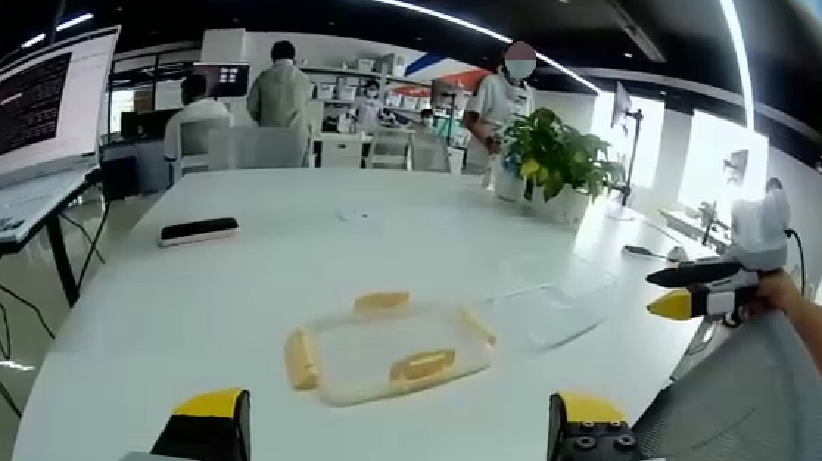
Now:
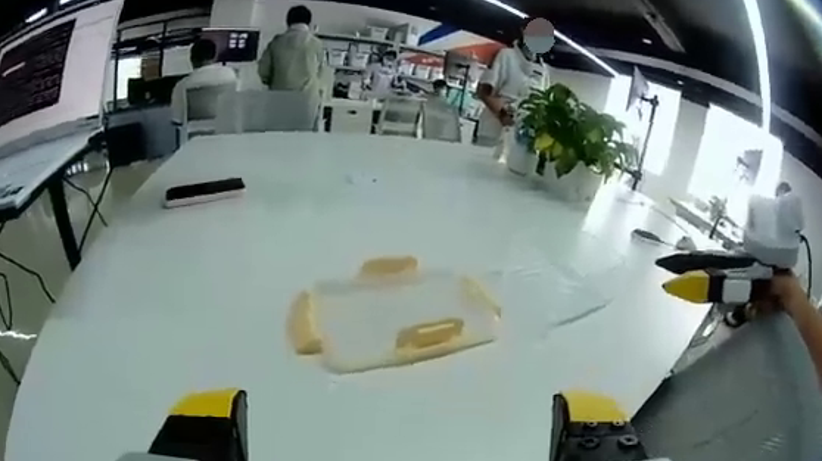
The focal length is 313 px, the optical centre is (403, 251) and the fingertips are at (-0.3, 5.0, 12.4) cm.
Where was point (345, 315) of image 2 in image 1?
[340, 350]
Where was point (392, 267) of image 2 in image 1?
[385, 302]
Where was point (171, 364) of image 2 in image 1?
[171, 398]
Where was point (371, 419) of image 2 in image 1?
[369, 448]
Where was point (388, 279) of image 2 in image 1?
[381, 313]
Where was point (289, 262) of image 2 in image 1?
[284, 300]
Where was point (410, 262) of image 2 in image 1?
[402, 297]
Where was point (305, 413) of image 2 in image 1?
[305, 444]
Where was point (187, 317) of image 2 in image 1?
[186, 354]
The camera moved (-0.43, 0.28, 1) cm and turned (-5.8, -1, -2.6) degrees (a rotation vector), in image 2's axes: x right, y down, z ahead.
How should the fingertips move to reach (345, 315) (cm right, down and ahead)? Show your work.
In image 1: (340, 350)
Lens distortion: small
Without the rotation = (340, 350) rotated by (5.8, 1, 2.6) degrees = (344, 313)
Parallax in y = 313 − 315 = -2 px, too small to triangulate
Estimated depth ≈ 28.1 cm
Right of the camera ≈ -5.4 cm
Down from the camera ≈ 5.8 cm
Offset = (right, down, depth) − fingertips = (-5.4, 5.8, 28.1) − (-0.3, 5.0, 12.4) = (-5.1, 0.8, 15.7) cm
Would closing now pinch that exact spot? no
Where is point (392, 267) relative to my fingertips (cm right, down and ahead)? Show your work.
In image 1: (385, 302)
Lens distortion: small
Without the rotation = (385, 302) rotated by (5.8, 1, 2.6) degrees = (389, 269)
Parallax in x = 389 − 392 = -3 px, too small to triangulate
Estimated depth ≈ 31.1 cm
Right of the camera = (x − centre x) × depth / focal length = (392 − 403) × 31.1 / 313 = -1.1 cm
Down from the camera = (y − centre y) × depth / focal length = (267 − 251) × 31.1 / 313 = 1.6 cm
Offset = (right, down, depth) − fingertips = (-1.1, 1.6, 31.1) − (-0.3, 5.0, 12.4) = (-0.8, -3.4, 18.7) cm
Would closing now pinch that exact spot? no
